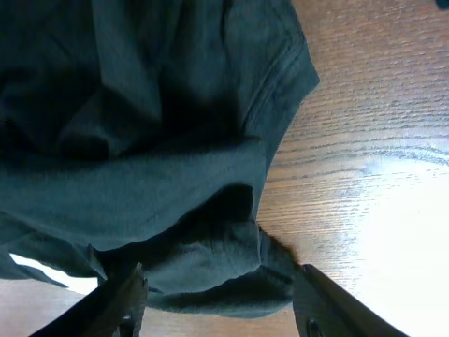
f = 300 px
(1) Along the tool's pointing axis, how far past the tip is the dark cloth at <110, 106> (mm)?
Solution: Around 81 millimeters forward.
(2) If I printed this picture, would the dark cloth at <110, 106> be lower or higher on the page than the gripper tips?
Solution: The dark cloth at <110, 106> is higher in the picture.
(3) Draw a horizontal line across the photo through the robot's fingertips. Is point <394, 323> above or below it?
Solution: In the photo, point <394, 323> is below the robot's fingertips.
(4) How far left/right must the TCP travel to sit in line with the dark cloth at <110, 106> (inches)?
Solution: 2 inches left to line up with the dark cloth at <110, 106>.
